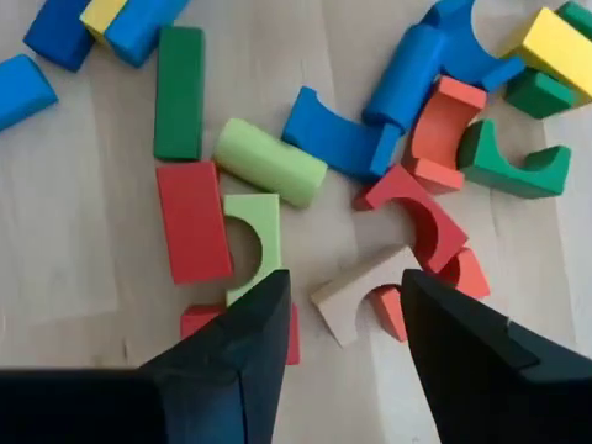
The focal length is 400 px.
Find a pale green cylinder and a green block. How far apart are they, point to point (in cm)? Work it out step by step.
Pale green cylinder: at (253, 154), depth ≈ 21.2 cm
Green block: at (535, 180), depth ≈ 23.3 cm
Gap across the image ≈ 16.3 cm
Depth gap = 23.3 − 21.2 = 2.1 cm
Total distance = √(gap across the image² + depth gap²) = √(16.3² + 2.1²) = 16.4 cm
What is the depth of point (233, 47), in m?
0.239
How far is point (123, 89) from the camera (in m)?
0.229
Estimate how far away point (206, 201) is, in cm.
20.5
